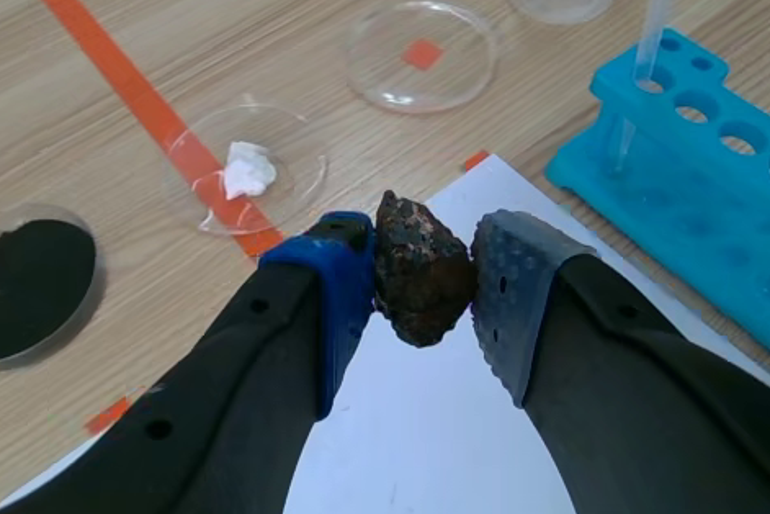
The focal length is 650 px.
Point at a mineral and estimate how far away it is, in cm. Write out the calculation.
Location: (420, 267)
Endpoints: (375, 269), (474, 269)
Size in pixels = 474 − 375 = 99 px
True size ≈ 2.1 cm
Distance = focal length × true size / size in pixels = 650 × 2.1 / 99 = 13.8 cm
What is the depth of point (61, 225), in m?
0.333
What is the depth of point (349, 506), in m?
0.253
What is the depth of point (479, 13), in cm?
40.7
